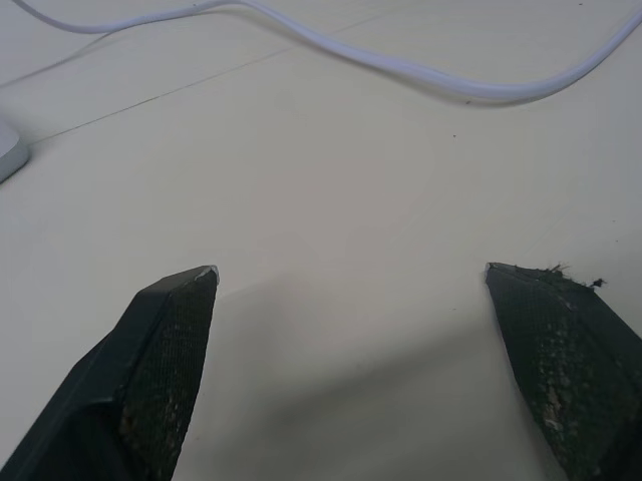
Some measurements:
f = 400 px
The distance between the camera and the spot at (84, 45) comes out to 252 mm.
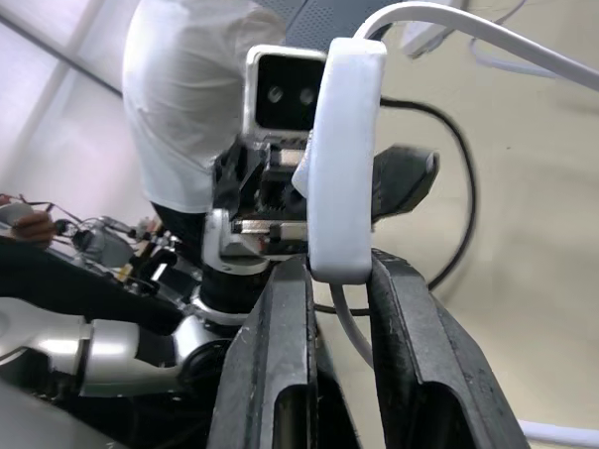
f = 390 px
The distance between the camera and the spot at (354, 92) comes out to 87 mm.
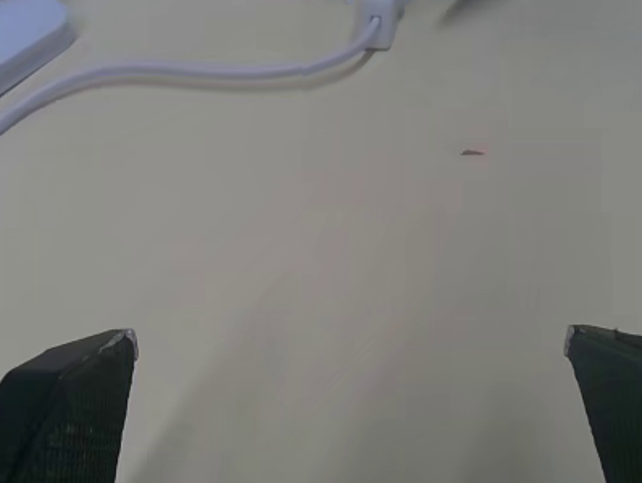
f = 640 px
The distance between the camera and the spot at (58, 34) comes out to 263 mm.
